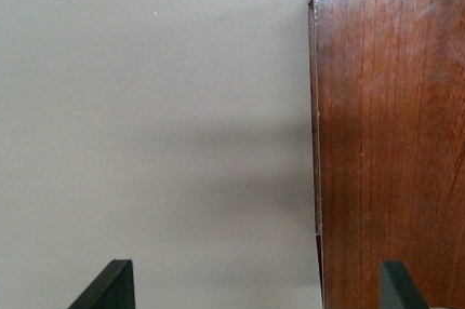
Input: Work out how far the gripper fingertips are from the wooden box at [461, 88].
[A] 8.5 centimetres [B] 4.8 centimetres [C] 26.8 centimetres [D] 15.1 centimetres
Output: C
